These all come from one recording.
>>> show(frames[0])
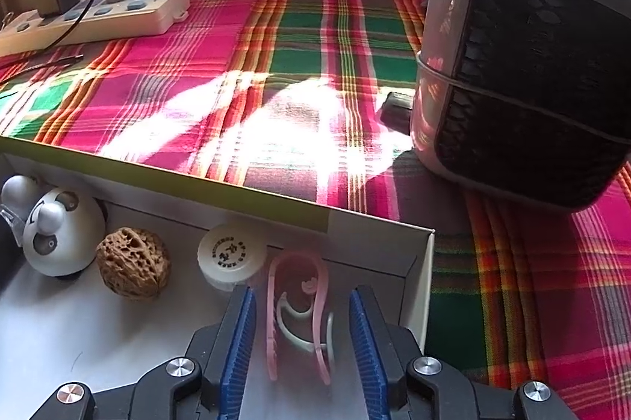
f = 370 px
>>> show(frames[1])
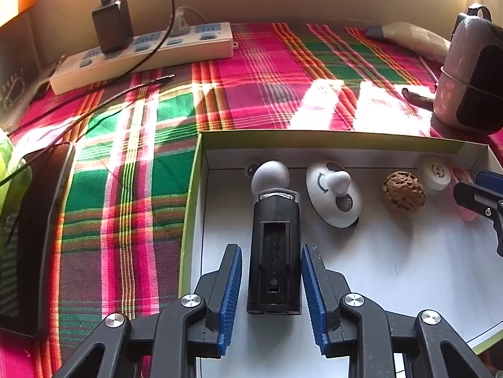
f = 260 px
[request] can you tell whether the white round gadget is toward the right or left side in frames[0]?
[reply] left
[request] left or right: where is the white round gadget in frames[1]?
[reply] right
